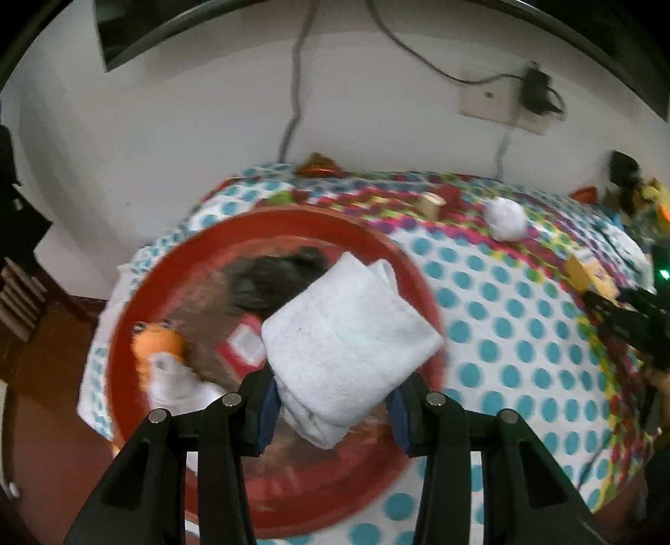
Operator: Taking 0.4 meters as the threshold, is pixel (391,444) beyond it from the camera? Format: JSON
Robot: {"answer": false}
Operator: Tell me how much more distant pixel (521,366) is than pixel (362,307). In metres, please. Format: JSON
Robot: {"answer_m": 0.106}
Operator: Camera distance of pixel (223,371) (metres)? Format: JSON
Robot: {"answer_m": 0.218}
Operator: Distance from pixel (524,386) to pixel (223,371) (metres)? Format: JSON
Robot: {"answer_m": 0.285}
Operator: am i right that pixel (524,386) is further from camera than pixel (496,245)
Format: JSON
Robot: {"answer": false}
